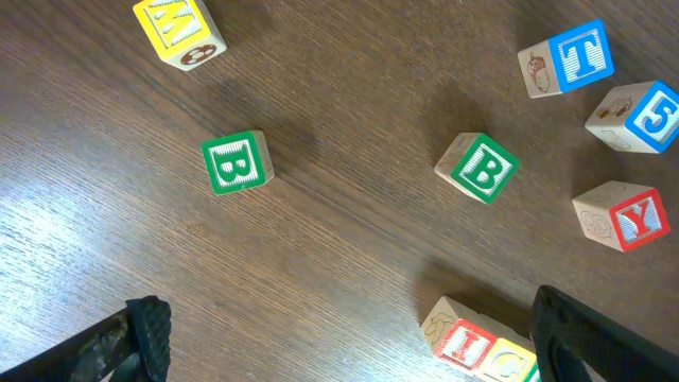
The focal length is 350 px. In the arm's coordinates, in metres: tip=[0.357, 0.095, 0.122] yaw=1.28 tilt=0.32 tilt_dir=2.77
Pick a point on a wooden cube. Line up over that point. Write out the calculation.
Wooden cube: pixel (619, 208)
Where the gripper would land: (332, 215)
Error right in the image ≈ 0.167 m
Error up in the image ≈ 0.010 m
Image right, in the arm's axes = (cos(yaw), sin(yaw)) = (cos(1.28), sin(1.28)) = (0.287, 0.958)
Image up, in the arm's axes = (-sin(yaw), cos(yaw)) = (-0.958, 0.287)
Move = error right * image right + error up * image up = 0.167 * (0.287, 0.958) + 0.010 * (-0.958, 0.287) = (0.038, 0.163) m
Goal = tip + move = (0.357, 0.095) + (0.038, 0.163) = (0.395, 0.258) m
Distance to move = sqrt(0.038^2 + 0.163^2) = 0.167 m
Already lined up (within 0.02 m)? 0.167 >= 0.02, so no
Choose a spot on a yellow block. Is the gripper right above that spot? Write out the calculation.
Yellow block: pixel (175, 27)
Where the gripper would land: (332, 215)
Error right in the image ≈ -0.080 m
Error up in the image ≈ 0.104 m
Image right, in the arm's axes = (cos(yaw), sin(yaw)) = (cos(1.28), sin(1.28)) = (0.287, 0.958)
Image up, in the arm's axes = (-sin(yaw), cos(yaw)) = (-0.958, 0.287)
Move = error right * image right + error up * image up = -0.080 * (0.287, 0.958) + 0.104 * (-0.958, 0.287) = (-0.123, -0.047) m
Goal = tip + move = (0.357, 0.095) + (-0.123, -0.047) = (0.234, 0.048) m
Distance to move = sqrt((-0.123)^2 + (-0.047)^2) = 0.132 m
Lined up (within 0.02 m)? 0.132 >= 0.02, so no
